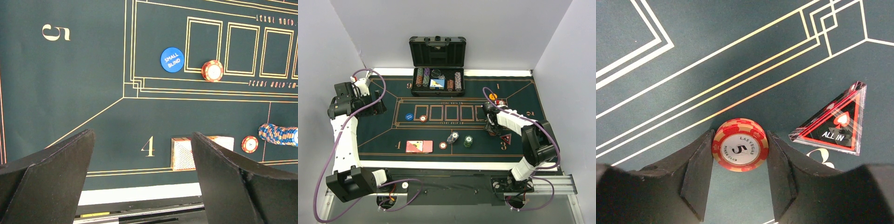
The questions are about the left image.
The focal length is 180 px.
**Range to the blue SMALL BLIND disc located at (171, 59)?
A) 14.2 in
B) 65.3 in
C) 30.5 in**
A

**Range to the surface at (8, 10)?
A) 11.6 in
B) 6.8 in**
A

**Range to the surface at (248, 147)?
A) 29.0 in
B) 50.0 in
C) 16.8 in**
C

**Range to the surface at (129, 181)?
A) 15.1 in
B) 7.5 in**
A

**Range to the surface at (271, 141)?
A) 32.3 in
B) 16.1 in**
B

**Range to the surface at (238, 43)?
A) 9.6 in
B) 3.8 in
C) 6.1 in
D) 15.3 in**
D

